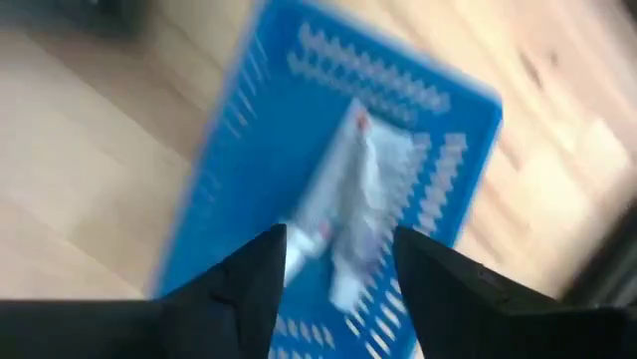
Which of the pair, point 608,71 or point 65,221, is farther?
point 608,71

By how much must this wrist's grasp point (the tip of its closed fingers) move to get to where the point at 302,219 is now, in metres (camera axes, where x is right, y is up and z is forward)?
(-0.018, -0.002, 0.066)

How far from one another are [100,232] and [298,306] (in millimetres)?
112

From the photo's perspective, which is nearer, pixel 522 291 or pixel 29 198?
pixel 522 291

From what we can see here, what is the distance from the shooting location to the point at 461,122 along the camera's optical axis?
15.2 centimetres

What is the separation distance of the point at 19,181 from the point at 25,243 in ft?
0.099

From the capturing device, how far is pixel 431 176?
0.170 m

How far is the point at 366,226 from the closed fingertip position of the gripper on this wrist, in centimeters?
7.2

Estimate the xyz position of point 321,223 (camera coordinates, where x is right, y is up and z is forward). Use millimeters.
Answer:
(4, -23, 177)

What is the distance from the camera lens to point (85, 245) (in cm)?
16.3

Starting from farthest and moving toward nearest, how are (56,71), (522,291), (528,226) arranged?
(528,226), (56,71), (522,291)

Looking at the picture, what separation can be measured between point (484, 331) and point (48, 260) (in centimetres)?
19.3

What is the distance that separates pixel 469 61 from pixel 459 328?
0.184 meters

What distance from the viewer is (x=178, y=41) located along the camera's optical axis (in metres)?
0.164

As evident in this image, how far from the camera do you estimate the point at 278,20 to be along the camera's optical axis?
0.124 m

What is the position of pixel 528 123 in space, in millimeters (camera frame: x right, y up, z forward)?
(143, 39, 216)

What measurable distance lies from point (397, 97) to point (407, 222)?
6.7 centimetres

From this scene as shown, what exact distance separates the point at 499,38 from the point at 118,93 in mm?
225

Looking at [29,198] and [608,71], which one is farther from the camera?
[608,71]

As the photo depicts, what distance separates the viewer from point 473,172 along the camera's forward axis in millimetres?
146

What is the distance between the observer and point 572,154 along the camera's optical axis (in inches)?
8.91

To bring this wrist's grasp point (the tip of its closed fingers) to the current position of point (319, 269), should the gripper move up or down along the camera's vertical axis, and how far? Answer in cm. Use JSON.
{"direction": "down", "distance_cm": 3.2}

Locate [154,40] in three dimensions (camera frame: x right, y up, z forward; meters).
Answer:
(-0.081, 0.071, 0.162)

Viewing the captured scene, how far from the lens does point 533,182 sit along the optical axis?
8.71 inches

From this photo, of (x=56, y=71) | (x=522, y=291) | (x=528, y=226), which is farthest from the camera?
(x=528, y=226)

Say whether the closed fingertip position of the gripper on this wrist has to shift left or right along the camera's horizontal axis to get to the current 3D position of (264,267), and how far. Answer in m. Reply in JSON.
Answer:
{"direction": "left", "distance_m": 0.022}

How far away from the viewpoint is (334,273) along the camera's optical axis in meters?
0.185
